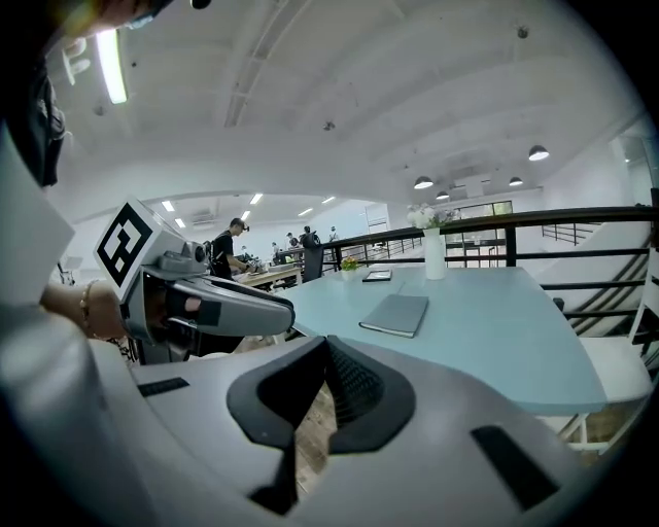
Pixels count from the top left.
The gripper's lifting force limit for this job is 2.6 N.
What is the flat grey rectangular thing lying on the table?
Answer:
A closed notebook
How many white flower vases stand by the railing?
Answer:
One vase
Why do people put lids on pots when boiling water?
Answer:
A lid traps heat, so the water boils sooner.
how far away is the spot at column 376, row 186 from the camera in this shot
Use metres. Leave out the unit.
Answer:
4.40
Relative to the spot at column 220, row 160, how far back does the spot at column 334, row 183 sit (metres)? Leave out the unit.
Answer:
1.51
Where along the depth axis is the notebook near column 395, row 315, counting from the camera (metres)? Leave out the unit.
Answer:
0.41
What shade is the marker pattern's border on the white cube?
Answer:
Black
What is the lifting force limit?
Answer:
2.6 N
